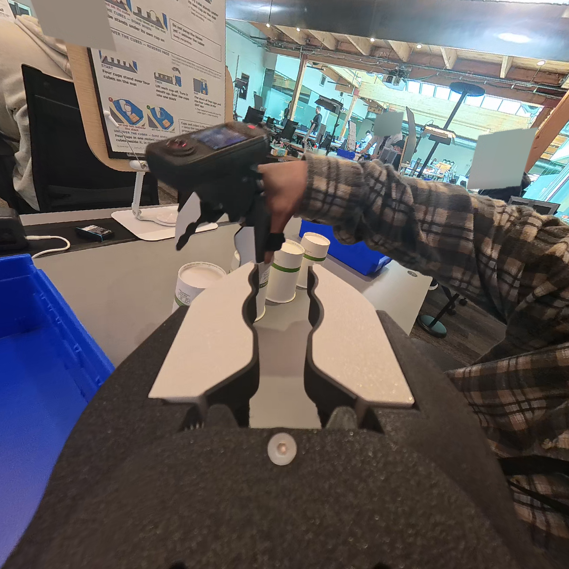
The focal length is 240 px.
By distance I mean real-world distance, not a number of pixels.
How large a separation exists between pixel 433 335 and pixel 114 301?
2.101m

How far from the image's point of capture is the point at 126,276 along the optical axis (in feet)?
1.436

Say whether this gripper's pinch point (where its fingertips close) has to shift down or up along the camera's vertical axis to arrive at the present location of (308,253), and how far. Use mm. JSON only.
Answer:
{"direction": "up", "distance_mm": 59}

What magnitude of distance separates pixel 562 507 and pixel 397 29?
518.3cm

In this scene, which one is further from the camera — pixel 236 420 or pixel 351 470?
pixel 236 420

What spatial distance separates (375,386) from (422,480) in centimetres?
2.2

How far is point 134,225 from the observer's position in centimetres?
57.7

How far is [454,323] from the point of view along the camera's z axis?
6.922 ft

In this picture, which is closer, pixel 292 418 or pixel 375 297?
pixel 292 418

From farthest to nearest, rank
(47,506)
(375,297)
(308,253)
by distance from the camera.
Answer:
(375,297) → (308,253) → (47,506)

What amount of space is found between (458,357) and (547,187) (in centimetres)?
539.5

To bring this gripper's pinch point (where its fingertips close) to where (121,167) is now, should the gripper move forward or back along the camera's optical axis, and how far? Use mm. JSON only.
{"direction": "forward", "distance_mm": 319}

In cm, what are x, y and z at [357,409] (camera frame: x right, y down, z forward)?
(1.9, 3.3, 6.3)

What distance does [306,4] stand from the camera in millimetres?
3909

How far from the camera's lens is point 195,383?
0.065 metres

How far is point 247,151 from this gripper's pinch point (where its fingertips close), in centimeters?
13.7

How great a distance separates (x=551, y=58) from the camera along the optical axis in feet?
9.276

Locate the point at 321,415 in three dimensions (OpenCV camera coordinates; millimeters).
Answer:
(50, 173, 315)

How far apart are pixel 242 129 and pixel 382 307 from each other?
503 mm

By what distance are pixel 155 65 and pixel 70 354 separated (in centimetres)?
51.5

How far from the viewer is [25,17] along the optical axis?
2.474ft

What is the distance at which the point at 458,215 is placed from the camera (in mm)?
278

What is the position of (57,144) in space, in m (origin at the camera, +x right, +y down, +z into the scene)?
(-0.806, -0.496, 0.846)

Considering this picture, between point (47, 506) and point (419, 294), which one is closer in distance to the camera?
point (47, 506)

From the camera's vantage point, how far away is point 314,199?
27.3 centimetres

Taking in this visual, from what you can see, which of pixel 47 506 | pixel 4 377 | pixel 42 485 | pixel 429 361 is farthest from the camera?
pixel 4 377

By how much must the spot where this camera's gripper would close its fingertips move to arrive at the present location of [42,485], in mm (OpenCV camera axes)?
(-206, 181, 60)
